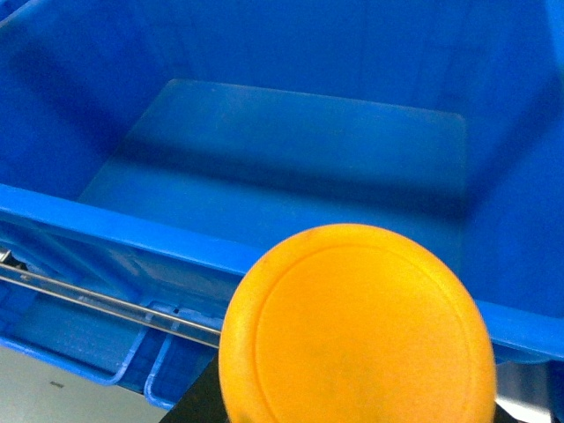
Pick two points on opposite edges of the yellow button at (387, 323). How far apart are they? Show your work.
Actual size ≈ 5.2 cm
Endpoints: (224, 323), (484, 323)
Size in pixels = 484 - 224 = 260 px
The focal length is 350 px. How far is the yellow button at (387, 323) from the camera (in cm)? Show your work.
Depth = focal length * actual size / size in pixels = 350 * 5.2 / 260 = 7.0 cm
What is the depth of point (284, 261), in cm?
7.4
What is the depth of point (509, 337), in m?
0.131
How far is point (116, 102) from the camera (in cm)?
42.0
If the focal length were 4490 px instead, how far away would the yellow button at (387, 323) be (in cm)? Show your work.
Depth = focal length * actual size / size in pixels = 4490 * 5.2 / 260 = 89.8 cm
